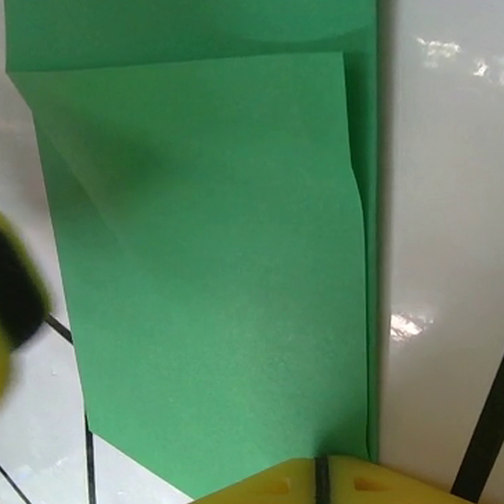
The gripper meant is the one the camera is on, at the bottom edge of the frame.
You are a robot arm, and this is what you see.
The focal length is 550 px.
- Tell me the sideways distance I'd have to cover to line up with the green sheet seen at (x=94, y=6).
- Left 0.042 metres
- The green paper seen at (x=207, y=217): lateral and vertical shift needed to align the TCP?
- Left 0.020 metres; up 0.041 metres
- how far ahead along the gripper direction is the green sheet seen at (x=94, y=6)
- Approximately 0.043 metres
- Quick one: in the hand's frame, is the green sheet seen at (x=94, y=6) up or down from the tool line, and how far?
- Up 0.074 metres
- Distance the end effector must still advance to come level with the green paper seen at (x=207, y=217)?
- Approximately 0.021 metres
